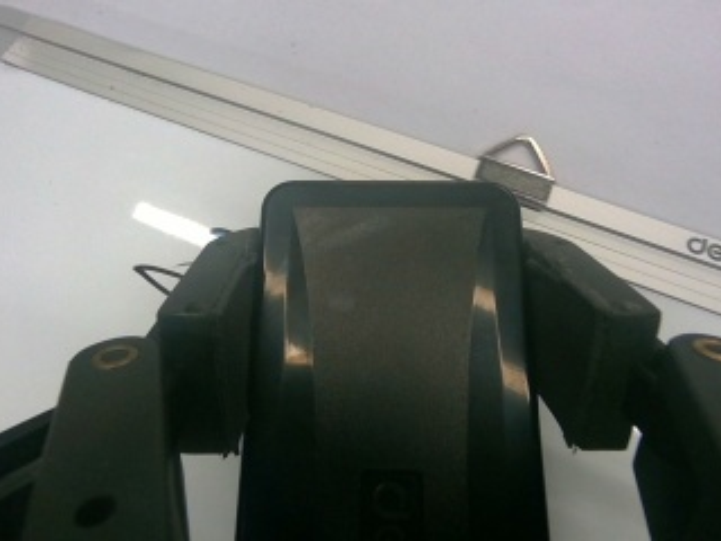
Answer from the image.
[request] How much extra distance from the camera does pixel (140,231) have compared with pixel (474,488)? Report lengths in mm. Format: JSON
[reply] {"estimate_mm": 51}
